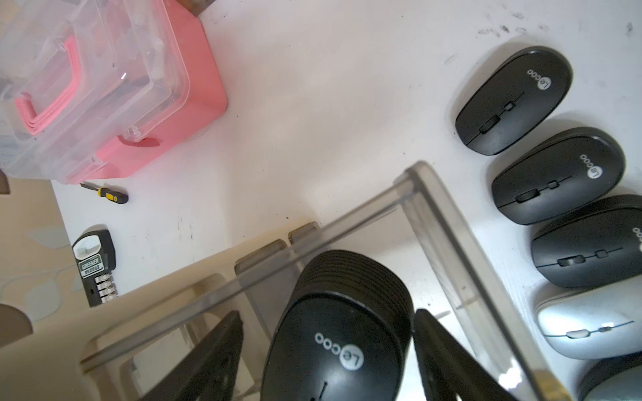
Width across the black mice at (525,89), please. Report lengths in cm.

5.6

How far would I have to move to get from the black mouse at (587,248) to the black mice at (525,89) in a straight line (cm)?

13.7

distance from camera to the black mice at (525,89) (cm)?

19.2

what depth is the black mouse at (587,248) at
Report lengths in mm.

190

